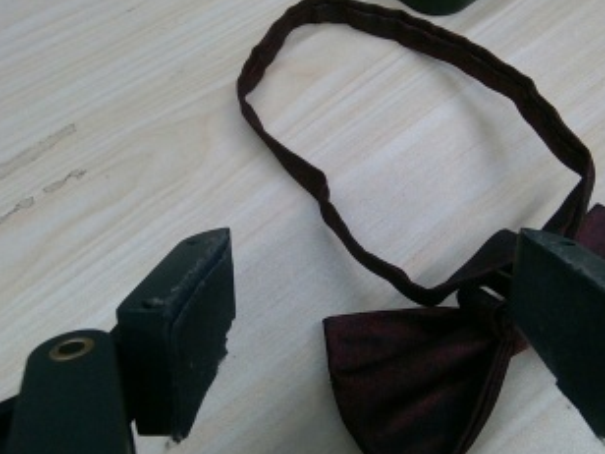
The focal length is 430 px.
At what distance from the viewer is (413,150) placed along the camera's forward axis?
0.568 feet

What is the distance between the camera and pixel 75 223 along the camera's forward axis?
17.7 centimetres

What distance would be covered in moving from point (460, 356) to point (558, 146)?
0.098m

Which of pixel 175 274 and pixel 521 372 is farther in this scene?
pixel 521 372

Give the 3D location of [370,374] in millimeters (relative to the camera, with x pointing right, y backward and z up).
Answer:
(21, -131, -46)

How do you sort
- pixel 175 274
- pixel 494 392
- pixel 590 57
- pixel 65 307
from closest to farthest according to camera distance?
pixel 175 274 < pixel 494 392 < pixel 65 307 < pixel 590 57

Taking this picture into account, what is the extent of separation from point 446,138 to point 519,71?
0.047 m

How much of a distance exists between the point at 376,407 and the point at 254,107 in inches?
5.29

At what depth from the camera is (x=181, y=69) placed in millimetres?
209

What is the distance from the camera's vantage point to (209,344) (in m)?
0.086

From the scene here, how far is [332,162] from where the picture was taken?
0.175 metres

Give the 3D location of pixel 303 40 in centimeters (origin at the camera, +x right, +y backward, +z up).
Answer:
(0.1, -20.9, 9.1)

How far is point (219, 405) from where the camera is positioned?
13.9 centimetres

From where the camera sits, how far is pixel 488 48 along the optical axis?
0.194 metres

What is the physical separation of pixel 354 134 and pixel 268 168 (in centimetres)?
3.9

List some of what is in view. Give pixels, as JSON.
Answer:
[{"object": "dark satin bow tie", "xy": [411, 378]}]

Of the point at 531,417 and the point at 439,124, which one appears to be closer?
the point at 531,417

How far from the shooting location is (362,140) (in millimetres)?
178
